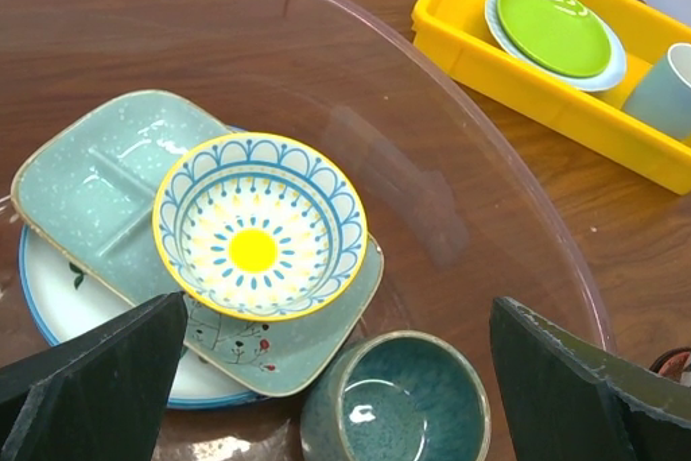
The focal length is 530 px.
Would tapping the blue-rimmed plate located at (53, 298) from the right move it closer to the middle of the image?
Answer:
No
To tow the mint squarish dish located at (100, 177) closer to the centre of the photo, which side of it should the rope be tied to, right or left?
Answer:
Right
